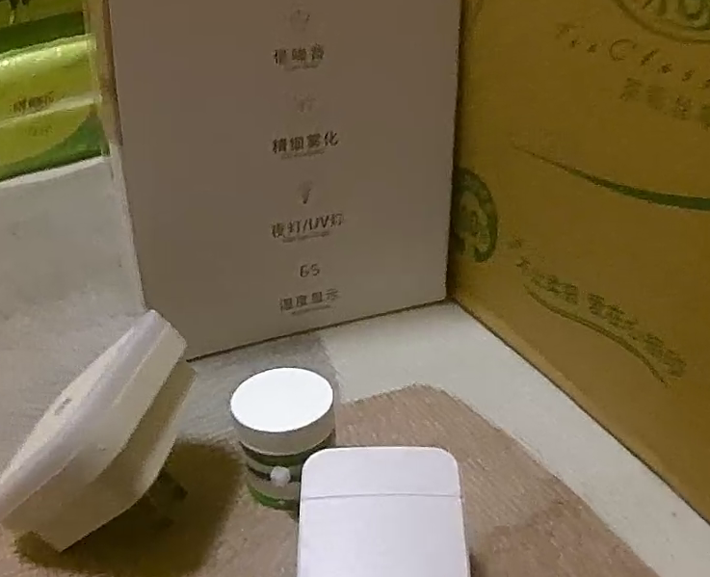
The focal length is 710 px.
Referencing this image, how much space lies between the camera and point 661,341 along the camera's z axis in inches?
8.16

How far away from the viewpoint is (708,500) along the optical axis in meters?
0.196

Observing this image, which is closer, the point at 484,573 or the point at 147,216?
the point at 484,573

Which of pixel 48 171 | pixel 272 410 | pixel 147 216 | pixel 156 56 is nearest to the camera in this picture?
pixel 272 410

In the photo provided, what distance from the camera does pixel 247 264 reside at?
27.7 cm

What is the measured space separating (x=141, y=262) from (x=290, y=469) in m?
0.104

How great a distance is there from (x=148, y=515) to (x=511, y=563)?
11.2cm

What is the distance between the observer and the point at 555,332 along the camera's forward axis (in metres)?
0.258

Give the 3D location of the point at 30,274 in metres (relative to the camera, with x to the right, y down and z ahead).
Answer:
(-0.176, -0.014, 0.366)

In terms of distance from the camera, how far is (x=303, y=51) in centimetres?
24.9

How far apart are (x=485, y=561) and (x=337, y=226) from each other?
0.145 m

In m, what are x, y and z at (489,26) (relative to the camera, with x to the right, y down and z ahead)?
(0.048, -0.099, 0.252)

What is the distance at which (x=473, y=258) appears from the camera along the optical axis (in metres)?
0.304

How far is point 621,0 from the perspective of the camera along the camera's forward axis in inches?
7.48

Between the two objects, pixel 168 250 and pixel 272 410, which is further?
pixel 168 250

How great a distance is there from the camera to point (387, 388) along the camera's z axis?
0.876 ft

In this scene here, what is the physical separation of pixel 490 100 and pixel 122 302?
189 mm

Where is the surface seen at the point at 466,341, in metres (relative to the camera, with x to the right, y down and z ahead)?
(0.046, 0.021, 0.295)

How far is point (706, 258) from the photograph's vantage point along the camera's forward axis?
0.184 m

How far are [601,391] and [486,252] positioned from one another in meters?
0.079

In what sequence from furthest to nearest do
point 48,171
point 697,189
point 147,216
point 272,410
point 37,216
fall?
point 48,171, point 37,216, point 147,216, point 272,410, point 697,189

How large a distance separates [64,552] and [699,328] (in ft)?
0.658

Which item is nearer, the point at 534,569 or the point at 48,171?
the point at 534,569
